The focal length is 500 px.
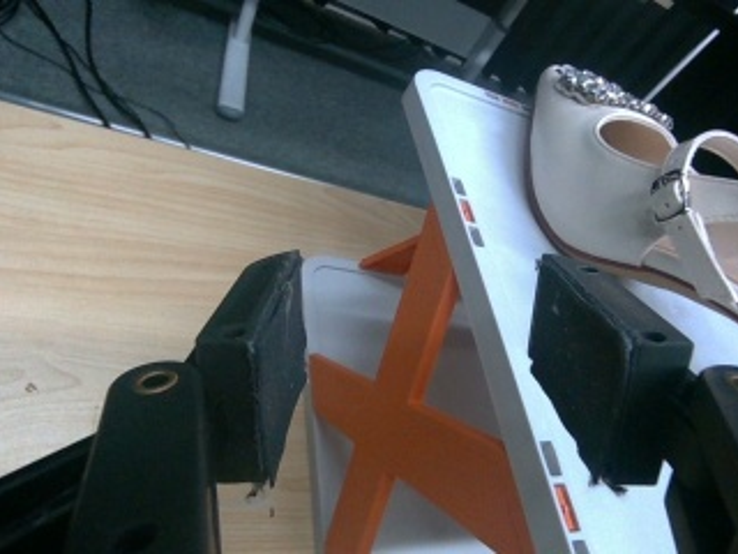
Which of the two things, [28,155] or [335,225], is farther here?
[335,225]

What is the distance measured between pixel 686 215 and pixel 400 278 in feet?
0.822

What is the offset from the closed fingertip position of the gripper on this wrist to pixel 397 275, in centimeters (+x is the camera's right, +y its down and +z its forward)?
(1.2, -0.8, 28.0)

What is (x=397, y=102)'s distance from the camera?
1804 mm

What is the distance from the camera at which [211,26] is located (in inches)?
61.70

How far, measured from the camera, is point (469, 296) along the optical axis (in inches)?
7.01

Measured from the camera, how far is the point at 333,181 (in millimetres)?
1394

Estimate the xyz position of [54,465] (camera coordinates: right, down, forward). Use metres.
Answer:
(-0.041, 0.024, 0.064)

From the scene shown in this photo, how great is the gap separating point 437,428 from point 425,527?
5.24 inches

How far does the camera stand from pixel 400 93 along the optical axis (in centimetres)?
184.5

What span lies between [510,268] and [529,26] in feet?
6.898

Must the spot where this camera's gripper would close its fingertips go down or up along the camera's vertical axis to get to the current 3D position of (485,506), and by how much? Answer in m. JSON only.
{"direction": "down", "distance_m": 0.066}

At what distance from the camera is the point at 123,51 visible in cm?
132.7

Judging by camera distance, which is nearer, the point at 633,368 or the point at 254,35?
the point at 633,368

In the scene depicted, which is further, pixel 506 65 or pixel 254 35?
pixel 506 65

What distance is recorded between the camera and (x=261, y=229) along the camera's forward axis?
14.73 inches

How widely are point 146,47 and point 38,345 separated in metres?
1.376

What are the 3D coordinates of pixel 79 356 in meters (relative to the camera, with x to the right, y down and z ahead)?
(-0.154, 0.042, 0.266)

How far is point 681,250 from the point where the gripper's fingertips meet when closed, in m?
0.101

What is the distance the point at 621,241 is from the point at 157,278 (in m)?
0.259

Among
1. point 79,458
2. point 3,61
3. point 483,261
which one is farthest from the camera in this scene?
point 3,61

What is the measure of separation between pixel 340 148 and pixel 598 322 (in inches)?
58.06

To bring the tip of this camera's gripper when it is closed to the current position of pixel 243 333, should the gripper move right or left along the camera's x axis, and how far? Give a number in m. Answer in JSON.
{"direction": "left", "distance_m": 0.030}

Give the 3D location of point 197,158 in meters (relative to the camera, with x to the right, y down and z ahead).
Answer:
(-0.133, -0.092, 0.387)

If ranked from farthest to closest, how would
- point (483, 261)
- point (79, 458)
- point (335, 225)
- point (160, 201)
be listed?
point (335, 225), point (160, 201), point (483, 261), point (79, 458)

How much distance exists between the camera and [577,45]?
201.3cm

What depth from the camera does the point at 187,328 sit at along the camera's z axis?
302mm
